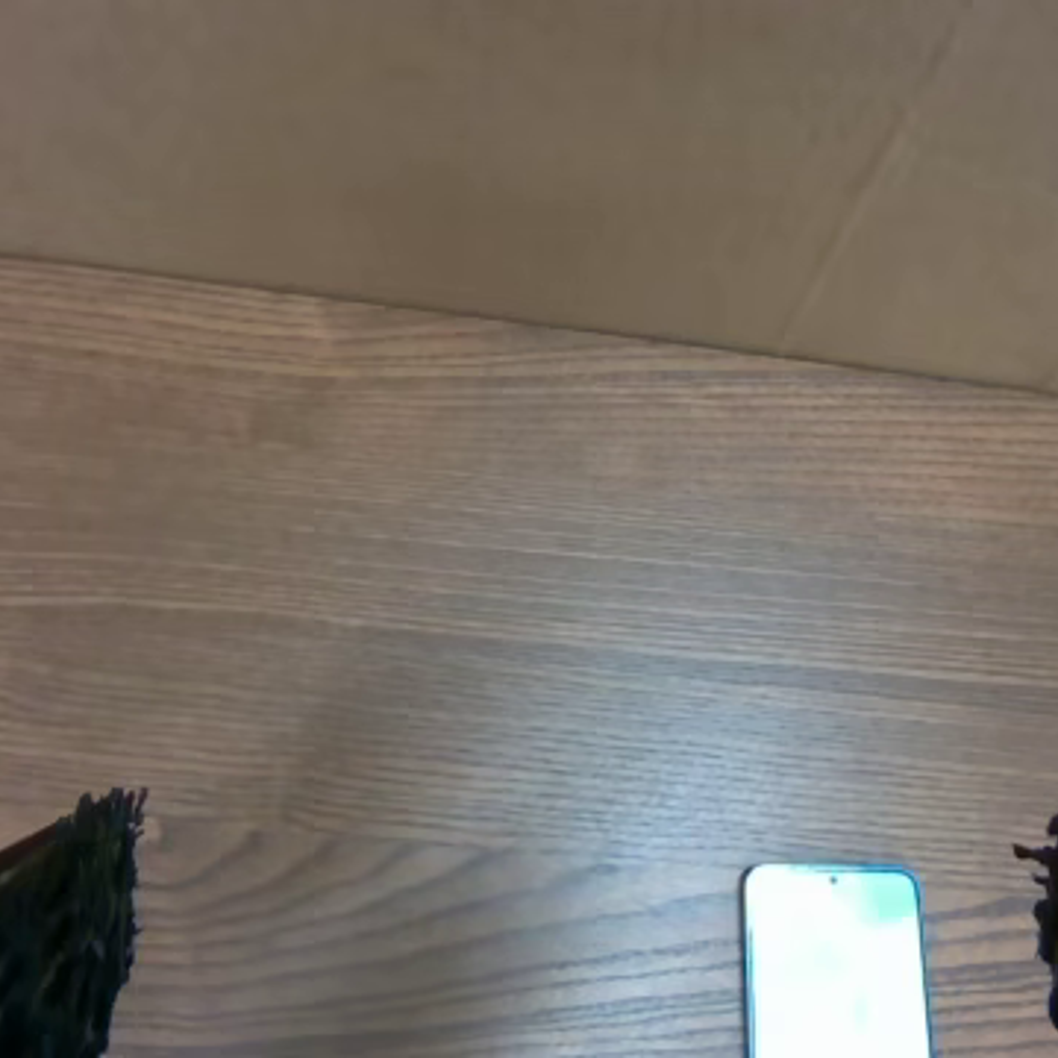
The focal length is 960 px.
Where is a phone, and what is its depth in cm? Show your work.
Location: (836, 956)
Edge pixels: (742, 961), (927, 961)
Size in pixels = 927 − 742 = 185 px
Actual size ≈ 7.8 cm
Distance = focal length × actual size / size in pixels = 960 × 7.8 / 185 = 40.5 cm
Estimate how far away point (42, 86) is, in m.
0.37
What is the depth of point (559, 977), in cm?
38.4
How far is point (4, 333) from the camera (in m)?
0.45
